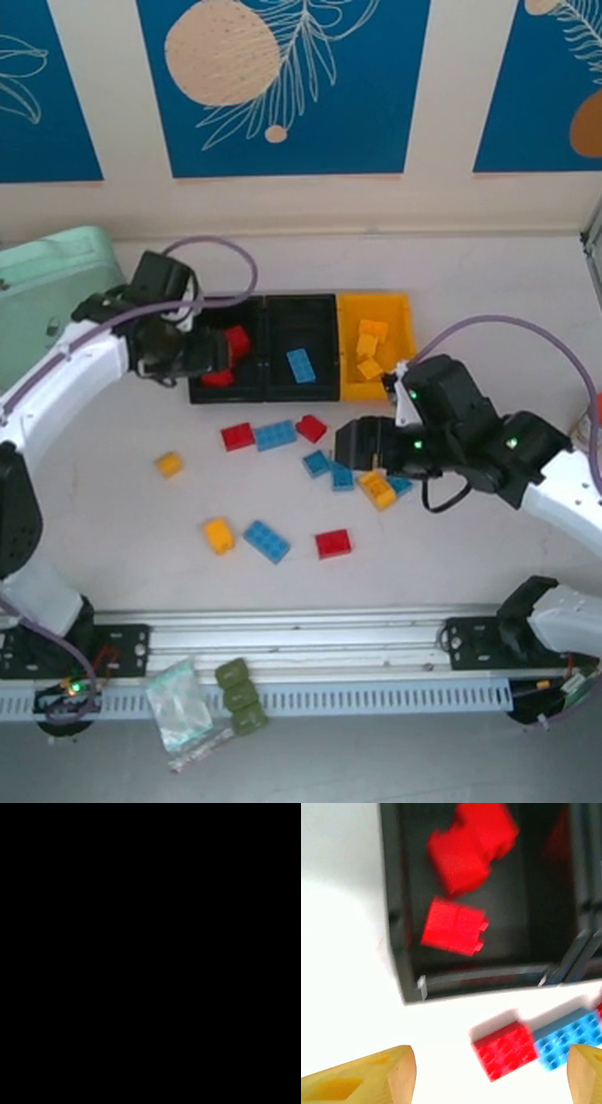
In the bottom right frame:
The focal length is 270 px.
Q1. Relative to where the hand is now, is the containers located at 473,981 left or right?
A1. Left.

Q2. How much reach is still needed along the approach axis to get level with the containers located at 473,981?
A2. 9.6cm.

